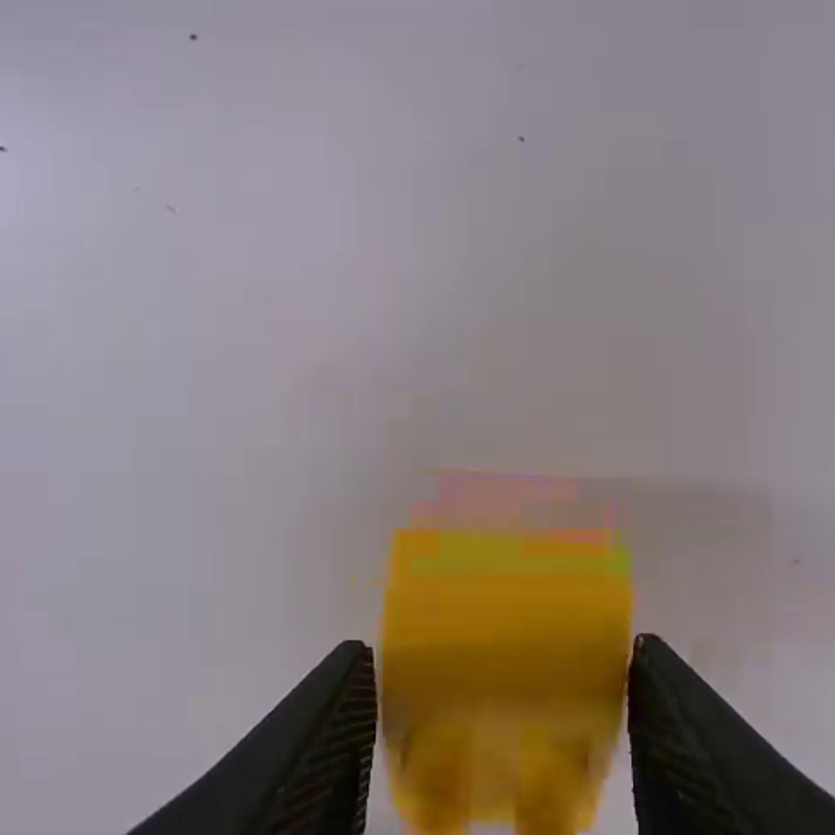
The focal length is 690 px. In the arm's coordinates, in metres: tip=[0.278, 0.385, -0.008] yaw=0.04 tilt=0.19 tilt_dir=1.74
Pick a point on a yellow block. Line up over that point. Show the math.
Yellow block: at (508, 618)
Where the gripper would land: (501, 675)
Error right in the picture ≈ 0.000 m
Error up in the picture ≈ 0.010 m
Picture right, in the arm's axes = (cos(yaw), sin(yaw)) = (cos(0.04), sin(0.04)) = (0.999, 0.040)
Picture up, in the arm's axes = (-sin(yaw), cos(yaw)) = (-0.040, 0.999)
Move = error right × picture right + error up × picture up = 0.000 × (0.999, 0.040) + 0.010 × (-0.040, 0.999) = (0.000, 0.010) m
Target = tip + move = (0.278, 0.385) + (0.000, 0.010) = (0.278, 0.395) m
Length of the move = √(0.000² + 0.010²) = 0.010 m
Lined up before moving (within 0.02 m)? 0.010 < 0.02, so yes
